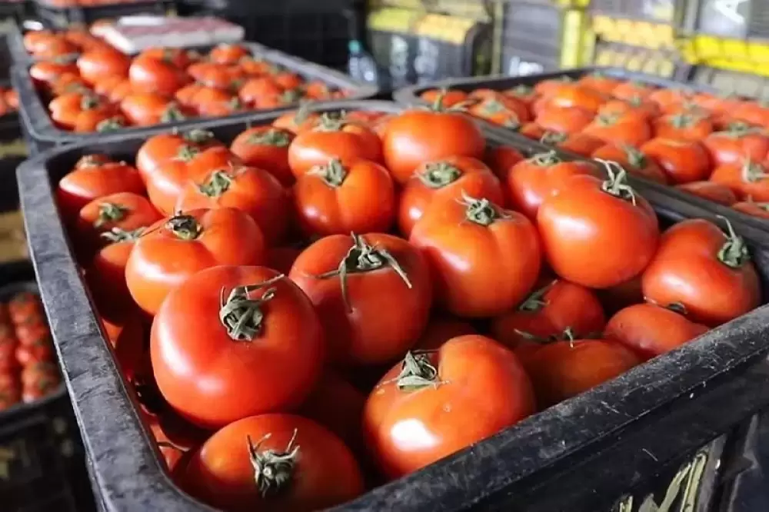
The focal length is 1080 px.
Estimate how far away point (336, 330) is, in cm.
61.3
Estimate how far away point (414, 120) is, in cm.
80.3
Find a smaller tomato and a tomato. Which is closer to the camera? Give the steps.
Smaller tomato: at (651, 329), depth ~ 64.4 cm
Tomato: at (274, 467), depth ~ 51.0 cm
Comparison: 51.0 < 64.4
Answer: tomato
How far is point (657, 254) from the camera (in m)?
0.702
